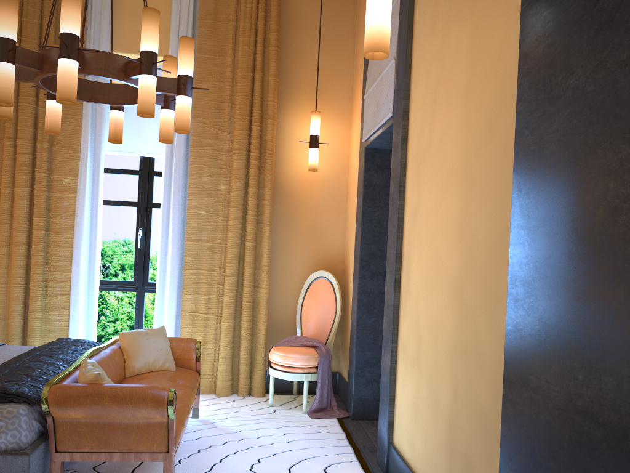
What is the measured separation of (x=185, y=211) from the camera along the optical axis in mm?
4892

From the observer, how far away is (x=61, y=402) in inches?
101

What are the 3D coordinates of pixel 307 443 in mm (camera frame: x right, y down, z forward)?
(-48, 1328, 3703)

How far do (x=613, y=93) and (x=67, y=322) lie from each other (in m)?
4.63

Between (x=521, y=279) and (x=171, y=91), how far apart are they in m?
2.35

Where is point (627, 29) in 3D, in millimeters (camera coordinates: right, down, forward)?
(594, -415, 1036)

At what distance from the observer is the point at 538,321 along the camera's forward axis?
1.30m

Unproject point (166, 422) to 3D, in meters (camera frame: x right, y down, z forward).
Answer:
(-0.73, 0.86, 2.68)

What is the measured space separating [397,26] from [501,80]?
164cm

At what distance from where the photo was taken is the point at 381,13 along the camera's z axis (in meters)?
1.80

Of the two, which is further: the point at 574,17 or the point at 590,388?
the point at 574,17

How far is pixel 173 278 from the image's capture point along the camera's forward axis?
15.7 ft

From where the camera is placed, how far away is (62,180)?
467 centimetres

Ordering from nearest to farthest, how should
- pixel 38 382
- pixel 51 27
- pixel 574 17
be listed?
pixel 574 17 → pixel 38 382 → pixel 51 27

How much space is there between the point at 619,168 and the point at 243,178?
13.0 feet

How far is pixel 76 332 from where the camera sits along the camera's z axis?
467cm

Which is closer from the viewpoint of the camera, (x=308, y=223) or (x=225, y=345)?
(x=225, y=345)

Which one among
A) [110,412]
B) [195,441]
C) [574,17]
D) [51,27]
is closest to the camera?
[574,17]

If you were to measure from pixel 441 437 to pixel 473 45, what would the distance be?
174cm

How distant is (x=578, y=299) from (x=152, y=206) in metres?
4.55

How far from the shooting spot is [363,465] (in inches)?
133

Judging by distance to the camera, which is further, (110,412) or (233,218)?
(233,218)

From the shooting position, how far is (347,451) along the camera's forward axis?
359 cm
